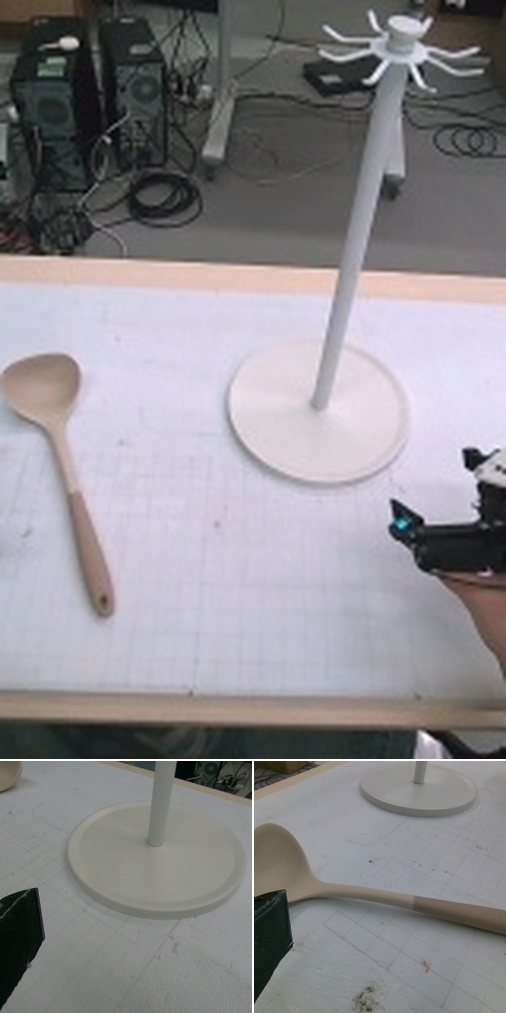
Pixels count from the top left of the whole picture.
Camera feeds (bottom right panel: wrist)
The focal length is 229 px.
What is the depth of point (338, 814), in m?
0.35
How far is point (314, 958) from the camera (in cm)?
18.8
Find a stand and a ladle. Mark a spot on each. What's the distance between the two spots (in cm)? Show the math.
Stand: pixel (419, 792), depth ~ 38.3 cm
Ladle: pixel (311, 880), depth ~ 23.6 cm
Offset across the image ~ 20.6 cm
Depth offset = 38.3 - 23.6 = 14.7 cm
Distance = sqrt(offset across the image**2 + depth offset**2) = sqrt(20.6**2 + 14.7**2) = 25.3 cm
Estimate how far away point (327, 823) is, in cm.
32.9
